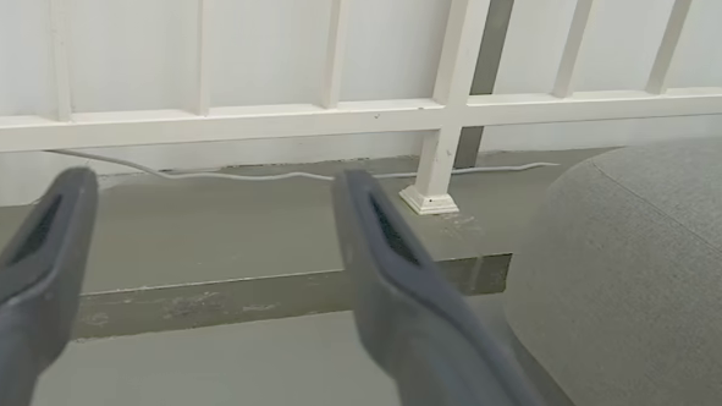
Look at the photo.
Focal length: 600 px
Operator: Point [89, 54] is how far from the camera?
Robot: 0.910 metres.
Operator: Now find how far point [233, 318] is from point [122, 94].
Robot: 0.437 metres.
Operator: What is the direct line distance between point [187, 192] and point [89, 54]?
Robot: 0.286 metres.
